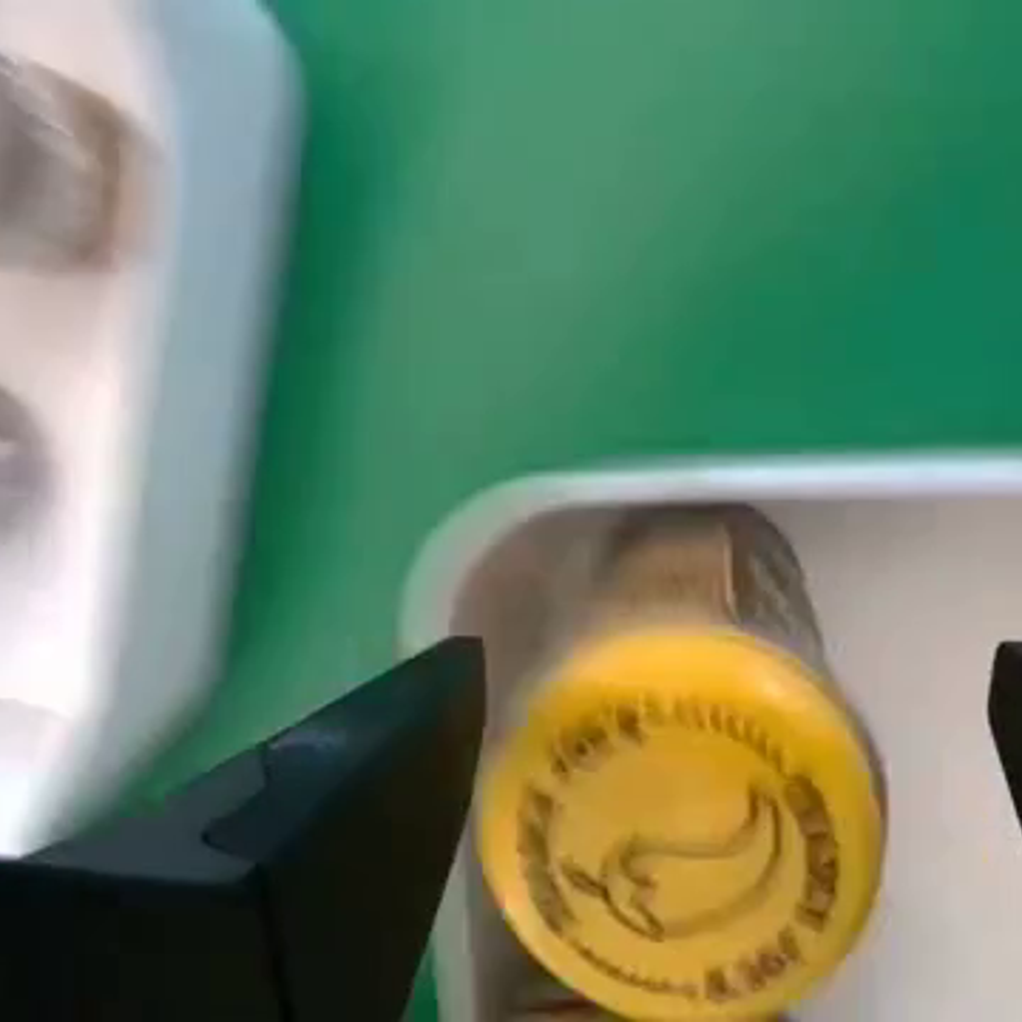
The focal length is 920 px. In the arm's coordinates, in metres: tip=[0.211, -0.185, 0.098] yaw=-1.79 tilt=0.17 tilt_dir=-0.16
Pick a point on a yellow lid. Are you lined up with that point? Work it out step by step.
Yellow lid: pixel (679, 796)
Going straight down, the gripper lands at: (712, 680)
Gap right in the image: about -0.004 m
Gap up in the image: about -0.013 m
Image right, in the arm's axes = (cos(yaw), sin(yaw)) = (cos(-1.79), sin(-1.79)) = (-0.217, -0.976)
Image up, in the arm's axes = (-sin(yaw), cos(yaw)) = (0.976, -0.217)
Move = gap right * image right + gap up * image up = -0.004 * (-0.217, -0.976) + (-0.013) * (0.976, -0.217) = (-0.012, 0.007) m
Target = tip + move = (0.211, -0.185) + (-0.012, 0.007) = (0.199, -0.178) m
Distance to move = sqrt((-0.012)^2 + 0.007^2) = 0.014 m
Lined up (within 0.02 m)? 0.014 < 0.02, so yes
